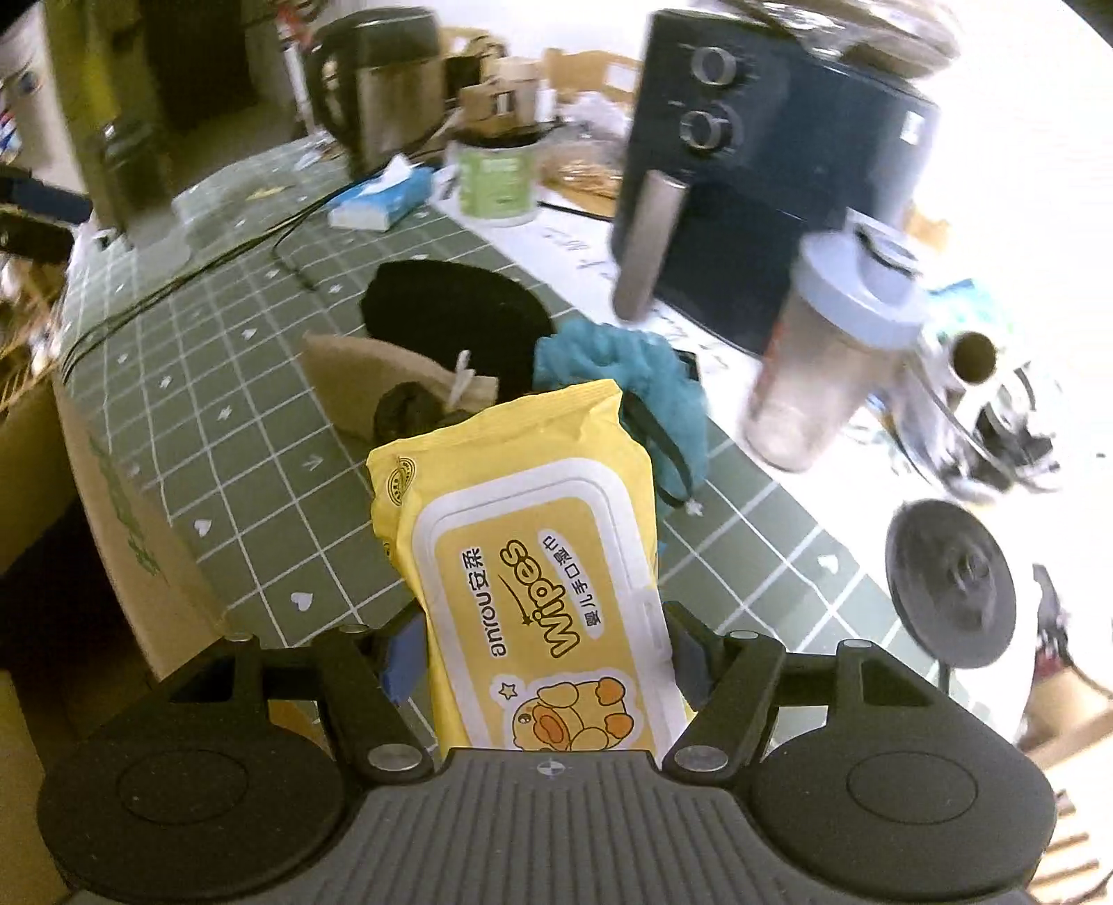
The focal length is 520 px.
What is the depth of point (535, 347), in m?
0.29
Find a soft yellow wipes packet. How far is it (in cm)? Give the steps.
Pixel: (535, 557)
Opposite edges: (420, 606), (657, 564)
Apparent size = √((657 - 420)² + (606 - 564)²) = 241 px
Real size ≈ 6.1 cm
Depth = focal length · real size / apparent size = 520 · 6.1 / 241 = 13.2 cm
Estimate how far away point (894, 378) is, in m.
0.37
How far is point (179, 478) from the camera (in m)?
0.32
